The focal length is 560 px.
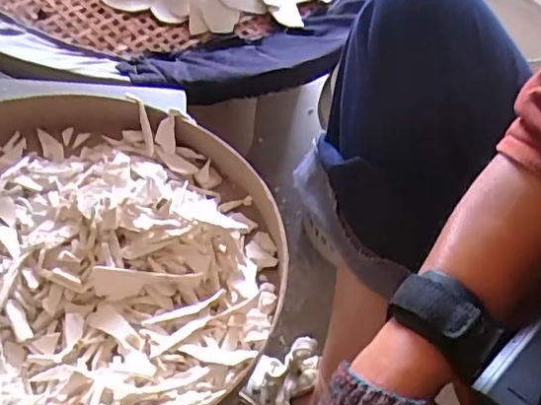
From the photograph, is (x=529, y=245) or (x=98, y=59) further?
(x=98, y=59)

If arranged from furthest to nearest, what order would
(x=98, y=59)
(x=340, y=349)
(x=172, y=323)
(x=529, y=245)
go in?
(x=98, y=59), (x=340, y=349), (x=172, y=323), (x=529, y=245)

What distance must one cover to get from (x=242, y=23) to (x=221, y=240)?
1.911 ft

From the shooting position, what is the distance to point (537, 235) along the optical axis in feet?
0.982

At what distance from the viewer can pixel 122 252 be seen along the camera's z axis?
0.399 m

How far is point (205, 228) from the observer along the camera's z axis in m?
0.414

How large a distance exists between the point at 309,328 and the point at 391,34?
0.657m

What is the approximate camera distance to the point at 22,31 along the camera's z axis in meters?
0.858

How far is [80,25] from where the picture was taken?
88.4cm

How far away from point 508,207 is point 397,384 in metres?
0.117

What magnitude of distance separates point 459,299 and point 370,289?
151 mm

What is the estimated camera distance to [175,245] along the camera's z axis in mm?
408

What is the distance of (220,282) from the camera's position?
0.410 metres

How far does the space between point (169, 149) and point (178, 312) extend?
0.535ft

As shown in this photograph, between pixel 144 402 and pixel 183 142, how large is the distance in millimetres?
239

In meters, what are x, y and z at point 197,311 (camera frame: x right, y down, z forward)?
(-0.049, 0.075, 0.381)

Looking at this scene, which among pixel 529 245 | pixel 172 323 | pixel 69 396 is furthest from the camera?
pixel 172 323

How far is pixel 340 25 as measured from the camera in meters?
0.905

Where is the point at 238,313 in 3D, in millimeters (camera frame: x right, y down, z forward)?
(-22, 78, 389)

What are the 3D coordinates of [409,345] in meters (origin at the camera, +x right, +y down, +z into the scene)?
(0.072, 0.074, 0.289)

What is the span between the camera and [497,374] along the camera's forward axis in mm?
279

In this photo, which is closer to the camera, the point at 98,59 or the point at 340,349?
the point at 340,349

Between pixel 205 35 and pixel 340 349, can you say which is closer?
pixel 340 349
